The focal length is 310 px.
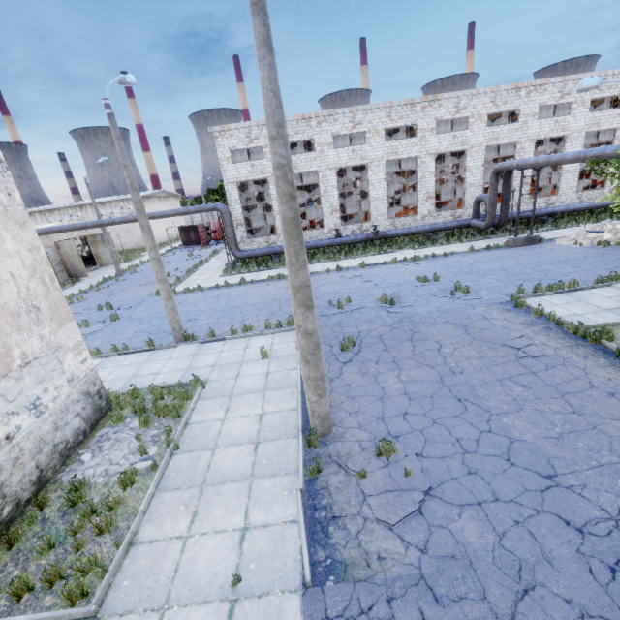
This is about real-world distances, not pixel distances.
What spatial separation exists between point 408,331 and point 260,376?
5.60 meters

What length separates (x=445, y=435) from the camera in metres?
6.72

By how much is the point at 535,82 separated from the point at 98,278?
142 feet

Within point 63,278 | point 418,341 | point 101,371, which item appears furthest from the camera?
point 63,278

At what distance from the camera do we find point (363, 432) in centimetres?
711

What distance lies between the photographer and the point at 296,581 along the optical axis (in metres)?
4.55

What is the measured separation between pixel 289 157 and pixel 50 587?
7875 mm

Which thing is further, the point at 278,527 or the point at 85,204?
the point at 85,204

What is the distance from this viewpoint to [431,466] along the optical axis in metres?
6.05

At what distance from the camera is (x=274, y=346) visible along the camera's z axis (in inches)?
464

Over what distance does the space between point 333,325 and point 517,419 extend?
23.8 feet

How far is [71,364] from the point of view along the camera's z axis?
8.08m

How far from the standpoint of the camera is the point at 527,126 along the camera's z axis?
27312 mm

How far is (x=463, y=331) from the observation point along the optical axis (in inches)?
429

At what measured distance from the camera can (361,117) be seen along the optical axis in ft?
86.9

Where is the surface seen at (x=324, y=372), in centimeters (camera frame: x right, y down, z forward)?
(30, 135, 670)

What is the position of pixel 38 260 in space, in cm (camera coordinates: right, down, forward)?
(-659, -121, 752)

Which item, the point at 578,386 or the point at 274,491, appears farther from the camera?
the point at 578,386

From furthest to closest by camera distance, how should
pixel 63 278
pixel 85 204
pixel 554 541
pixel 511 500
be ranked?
1. pixel 85 204
2. pixel 63 278
3. pixel 511 500
4. pixel 554 541

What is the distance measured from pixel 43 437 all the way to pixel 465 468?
9056 millimetres

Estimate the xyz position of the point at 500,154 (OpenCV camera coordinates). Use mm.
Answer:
(27307, -22304, 44469)

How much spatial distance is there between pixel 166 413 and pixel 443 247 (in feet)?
71.6

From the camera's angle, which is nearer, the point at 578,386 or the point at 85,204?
the point at 578,386
